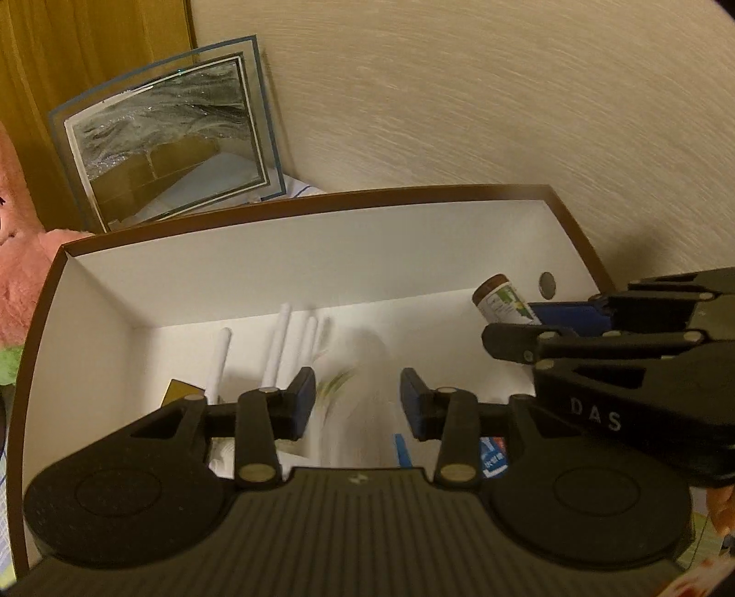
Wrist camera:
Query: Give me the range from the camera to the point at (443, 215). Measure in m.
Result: 0.206
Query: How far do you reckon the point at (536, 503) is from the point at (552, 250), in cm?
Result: 20.0
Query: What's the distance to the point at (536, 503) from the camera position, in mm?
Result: 47
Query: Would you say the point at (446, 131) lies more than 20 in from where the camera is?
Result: Nope.
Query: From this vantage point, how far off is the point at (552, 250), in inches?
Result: 8.2
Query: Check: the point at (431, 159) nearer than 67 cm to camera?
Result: Yep.
